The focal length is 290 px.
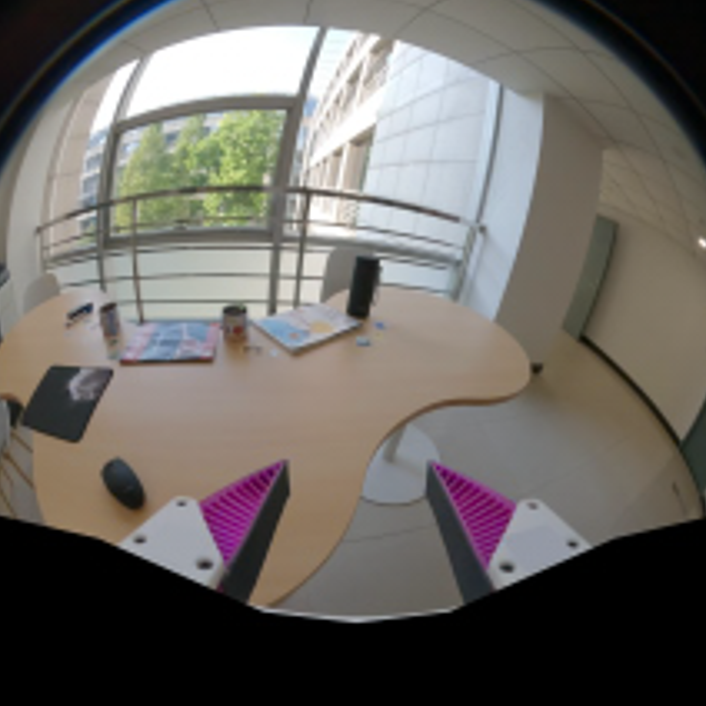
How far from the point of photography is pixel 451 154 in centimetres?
231.3

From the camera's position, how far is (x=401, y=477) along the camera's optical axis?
131.3 centimetres

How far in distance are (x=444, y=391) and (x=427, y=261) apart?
73.84 inches

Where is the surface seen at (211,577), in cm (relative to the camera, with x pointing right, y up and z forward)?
(-4.1, -6.4, 5.6)

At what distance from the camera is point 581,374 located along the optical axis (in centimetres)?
268.2

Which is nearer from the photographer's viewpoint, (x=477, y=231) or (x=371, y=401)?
(x=371, y=401)

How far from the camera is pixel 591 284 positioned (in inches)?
126.44

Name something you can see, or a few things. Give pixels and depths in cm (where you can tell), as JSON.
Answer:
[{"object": "open notebook", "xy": [308, 328], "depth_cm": 85.3}, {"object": "small cup", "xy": [234, 321], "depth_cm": 71.0}, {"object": "dark mouse mat", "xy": [68, 401]}, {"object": "light wooden table", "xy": [301, 404], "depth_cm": 58.9}, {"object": "blue book", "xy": [171, 338], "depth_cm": 69.6}, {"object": "black mouse", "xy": [121, 481]}]

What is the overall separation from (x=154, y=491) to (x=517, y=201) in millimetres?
2404

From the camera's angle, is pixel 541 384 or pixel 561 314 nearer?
pixel 561 314

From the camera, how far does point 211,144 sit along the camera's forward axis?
141.6 centimetres

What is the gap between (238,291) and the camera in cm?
204.5

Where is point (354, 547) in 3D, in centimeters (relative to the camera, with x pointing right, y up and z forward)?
(0.4, -79.6, 100.0)

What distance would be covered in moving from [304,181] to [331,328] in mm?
1545

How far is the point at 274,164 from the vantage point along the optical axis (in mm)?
1616

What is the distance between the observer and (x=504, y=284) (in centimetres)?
189.7

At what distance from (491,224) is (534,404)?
1.498 metres

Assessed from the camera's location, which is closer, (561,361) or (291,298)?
(291,298)
